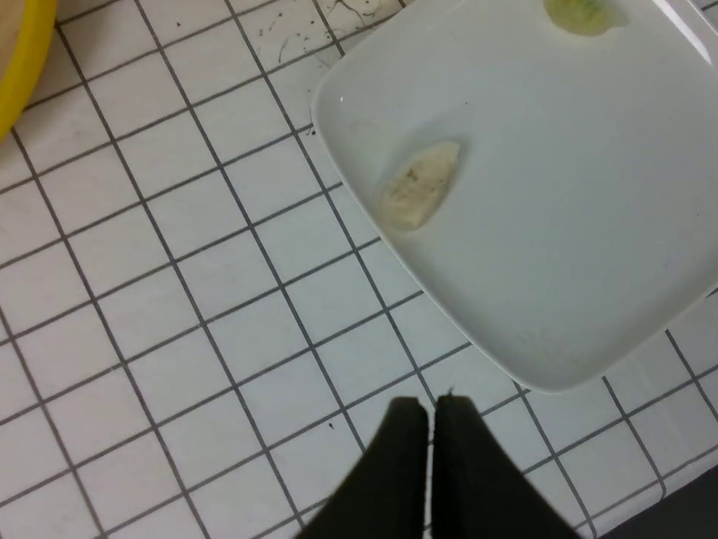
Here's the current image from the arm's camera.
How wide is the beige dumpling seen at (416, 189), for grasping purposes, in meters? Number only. 0.029
